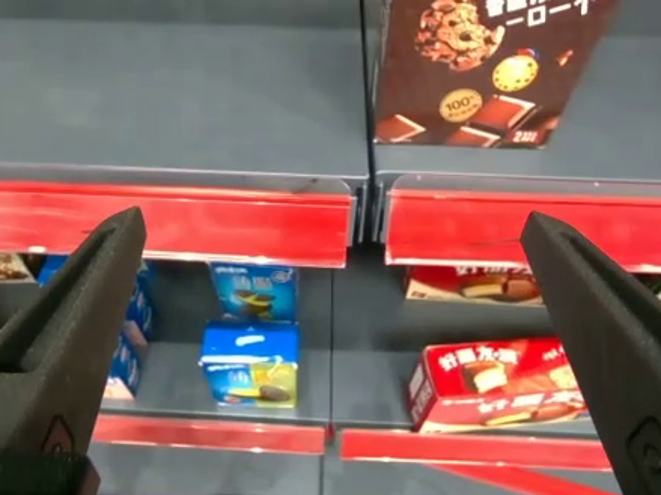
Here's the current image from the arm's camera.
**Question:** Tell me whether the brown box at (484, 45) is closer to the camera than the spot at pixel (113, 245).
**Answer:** No

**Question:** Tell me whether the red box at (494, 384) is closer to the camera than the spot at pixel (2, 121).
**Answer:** No

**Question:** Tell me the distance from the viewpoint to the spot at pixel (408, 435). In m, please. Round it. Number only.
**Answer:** 0.57

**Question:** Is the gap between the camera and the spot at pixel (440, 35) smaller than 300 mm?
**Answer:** Yes

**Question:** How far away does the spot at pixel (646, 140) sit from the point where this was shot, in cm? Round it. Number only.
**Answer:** 26

